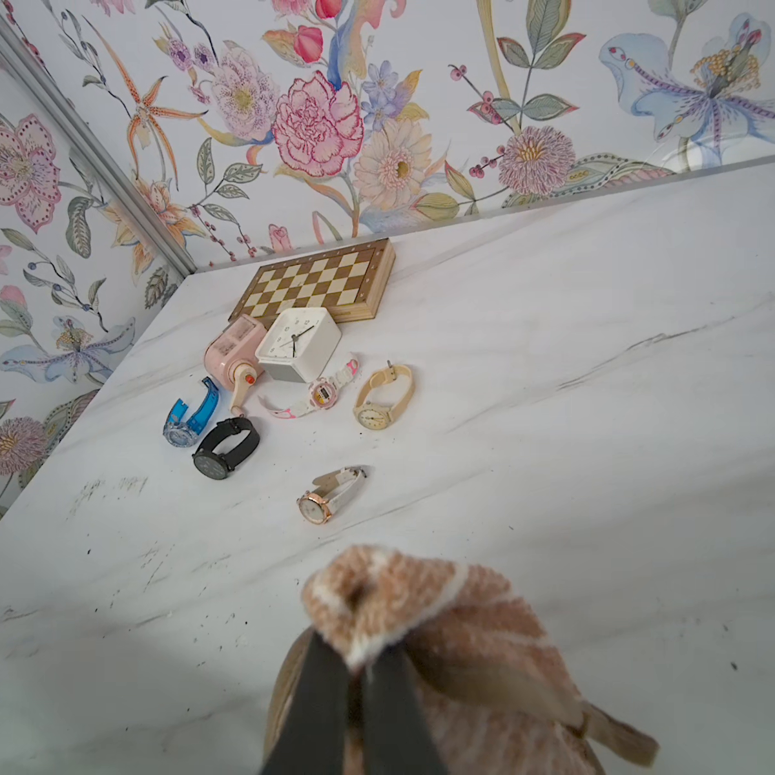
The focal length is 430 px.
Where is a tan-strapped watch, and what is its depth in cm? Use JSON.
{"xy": [374, 415], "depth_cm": 43.4}
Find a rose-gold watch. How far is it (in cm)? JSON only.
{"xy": [336, 488], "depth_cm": 41.6}
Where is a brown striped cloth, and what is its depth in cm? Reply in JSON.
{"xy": [435, 606], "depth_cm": 8.0}
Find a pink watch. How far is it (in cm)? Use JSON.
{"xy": [323, 391], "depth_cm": 48.2}
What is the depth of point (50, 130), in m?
0.776
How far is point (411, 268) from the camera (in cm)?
57.8
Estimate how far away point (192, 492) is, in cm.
50.3
